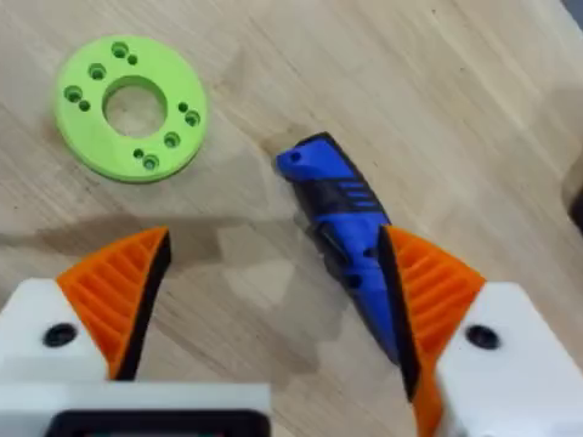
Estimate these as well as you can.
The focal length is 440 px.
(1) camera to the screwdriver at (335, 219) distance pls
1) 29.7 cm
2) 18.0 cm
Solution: 1) 29.7 cm
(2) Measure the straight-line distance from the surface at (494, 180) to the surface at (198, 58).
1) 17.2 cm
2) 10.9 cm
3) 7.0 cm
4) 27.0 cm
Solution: 4) 27.0 cm
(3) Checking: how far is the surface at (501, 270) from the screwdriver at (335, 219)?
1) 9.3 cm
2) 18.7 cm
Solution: 2) 18.7 cm
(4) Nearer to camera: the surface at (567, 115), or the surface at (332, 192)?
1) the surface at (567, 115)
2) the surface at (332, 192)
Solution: 2) the surface at (332, 192)
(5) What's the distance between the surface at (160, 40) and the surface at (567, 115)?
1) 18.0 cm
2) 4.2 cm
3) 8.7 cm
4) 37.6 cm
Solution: 4) 37.6 cm
